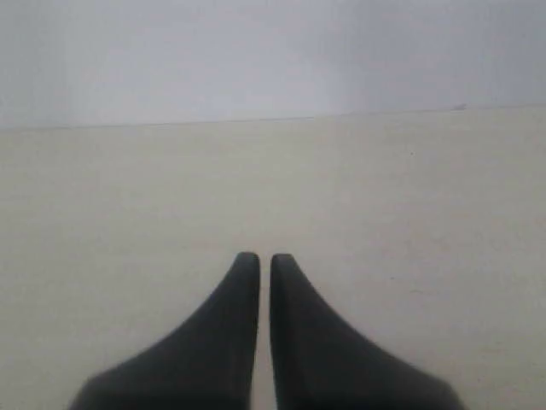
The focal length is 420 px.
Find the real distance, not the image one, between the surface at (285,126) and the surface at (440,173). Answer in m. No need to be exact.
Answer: 0.22 metres.
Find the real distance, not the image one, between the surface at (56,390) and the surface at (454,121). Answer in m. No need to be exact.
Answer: 0.57 metres.
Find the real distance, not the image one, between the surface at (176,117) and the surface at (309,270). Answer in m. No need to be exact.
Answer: 0.33 metres.
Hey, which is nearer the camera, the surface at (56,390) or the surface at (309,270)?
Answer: The surface at (56,390).
